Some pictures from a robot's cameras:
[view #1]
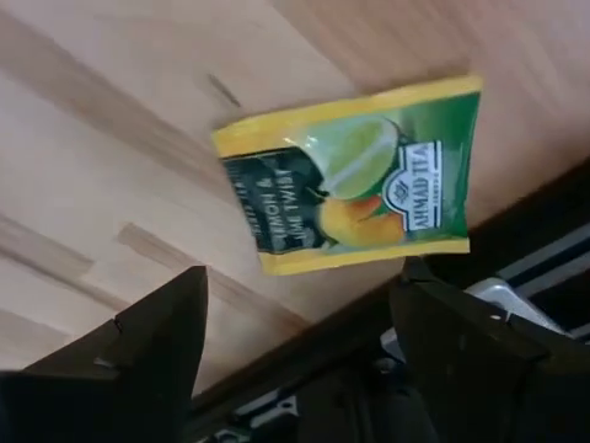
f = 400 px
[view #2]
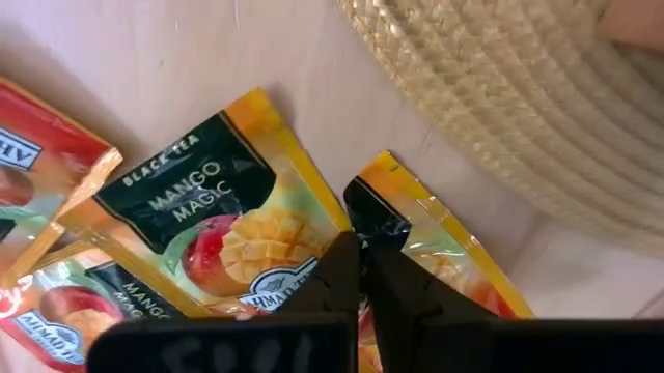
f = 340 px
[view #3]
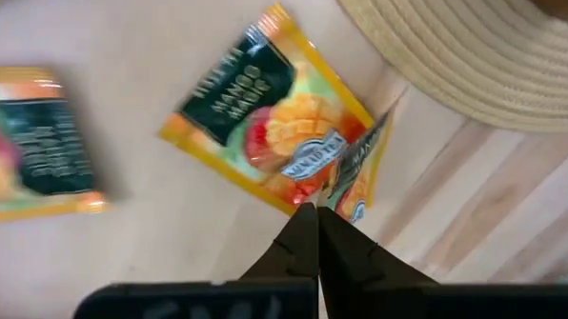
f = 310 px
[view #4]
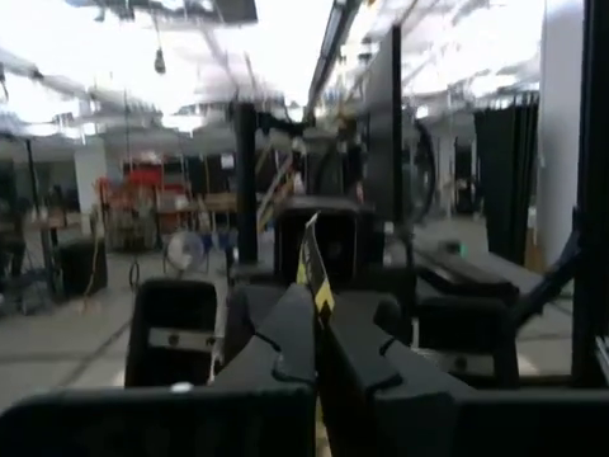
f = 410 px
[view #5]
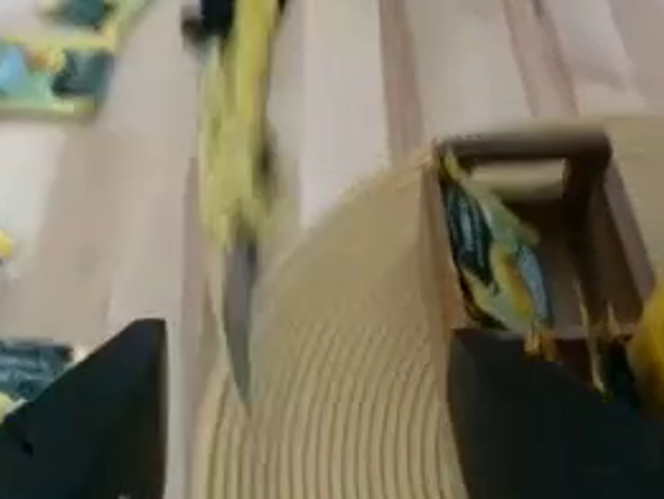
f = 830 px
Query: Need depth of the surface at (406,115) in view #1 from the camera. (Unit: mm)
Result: about 117 mm
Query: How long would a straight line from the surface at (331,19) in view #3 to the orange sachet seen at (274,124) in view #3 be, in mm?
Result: about 46 mm
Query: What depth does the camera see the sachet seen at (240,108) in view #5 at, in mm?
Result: about 123 mm
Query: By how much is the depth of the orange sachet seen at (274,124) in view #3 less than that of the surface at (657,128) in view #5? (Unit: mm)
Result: 291 mm
